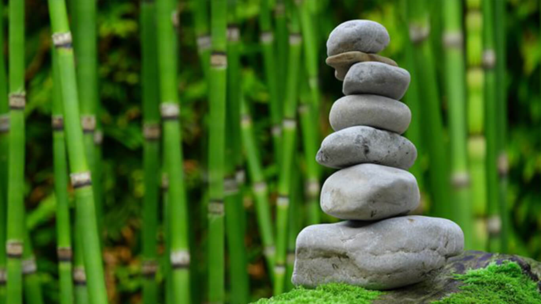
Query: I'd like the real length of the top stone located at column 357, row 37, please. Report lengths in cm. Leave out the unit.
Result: 7
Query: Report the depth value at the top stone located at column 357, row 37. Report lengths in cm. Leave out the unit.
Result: 133
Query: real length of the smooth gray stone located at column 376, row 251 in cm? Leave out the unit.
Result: 19
